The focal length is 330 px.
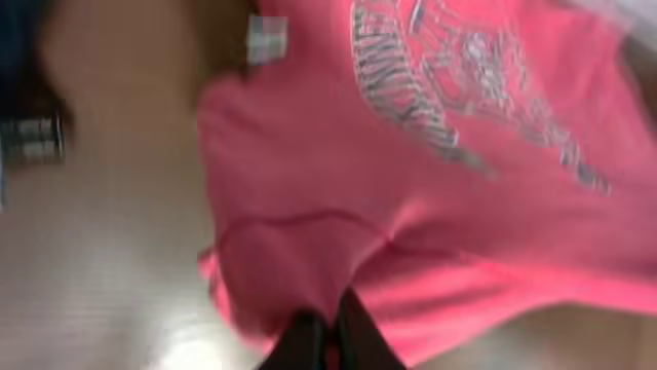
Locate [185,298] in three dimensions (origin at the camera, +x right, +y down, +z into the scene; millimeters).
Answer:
(-147, 114, 335)

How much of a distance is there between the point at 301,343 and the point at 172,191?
29.8 centimetres

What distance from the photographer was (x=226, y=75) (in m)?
0.316

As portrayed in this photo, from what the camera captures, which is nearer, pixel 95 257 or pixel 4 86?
pixel 4 86

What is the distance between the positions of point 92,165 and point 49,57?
0.304 ft

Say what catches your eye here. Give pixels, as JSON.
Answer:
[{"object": "small white neck label", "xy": [269, 40]}]

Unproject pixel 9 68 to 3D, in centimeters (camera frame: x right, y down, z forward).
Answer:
(-21.7, -7.9, 22.3)

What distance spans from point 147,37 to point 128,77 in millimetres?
40

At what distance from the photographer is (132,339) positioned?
1.042 ft

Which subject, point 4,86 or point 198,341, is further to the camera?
point 198,341

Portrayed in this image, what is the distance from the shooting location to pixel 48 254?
0.929 ft

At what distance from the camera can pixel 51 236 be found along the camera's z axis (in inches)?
11.15

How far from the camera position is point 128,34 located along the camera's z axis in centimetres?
29.2

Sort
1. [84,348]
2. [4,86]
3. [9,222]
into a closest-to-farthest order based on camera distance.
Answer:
[4,86], [9,222], [84,348]

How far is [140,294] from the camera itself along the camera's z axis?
31.7cm

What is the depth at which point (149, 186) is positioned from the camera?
1.020ft

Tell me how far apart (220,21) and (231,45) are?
0.080 feet

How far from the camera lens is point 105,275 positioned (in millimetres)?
303
